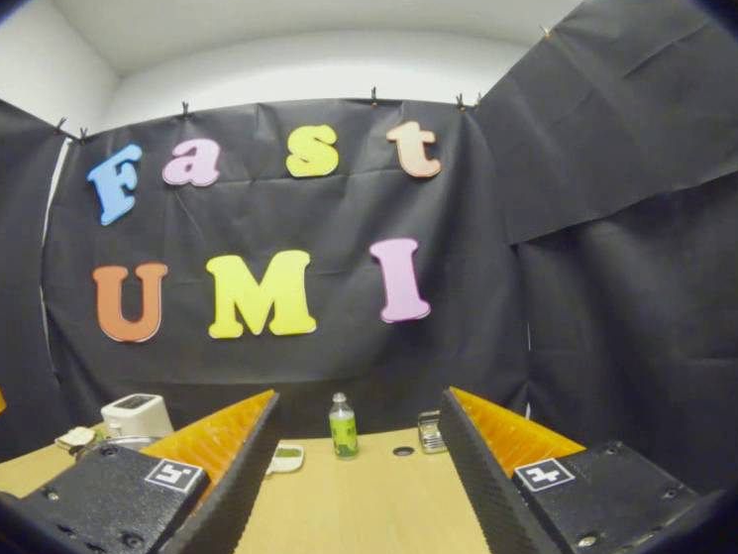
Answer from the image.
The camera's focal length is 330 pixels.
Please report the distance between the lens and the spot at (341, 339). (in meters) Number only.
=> 1.008
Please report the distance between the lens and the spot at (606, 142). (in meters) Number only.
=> 0.590
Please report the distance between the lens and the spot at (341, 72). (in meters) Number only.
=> 1.331
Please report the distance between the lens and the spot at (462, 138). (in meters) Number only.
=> 1.192
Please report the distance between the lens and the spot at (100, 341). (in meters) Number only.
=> 0.786
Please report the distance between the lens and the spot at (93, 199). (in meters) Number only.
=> 0.865
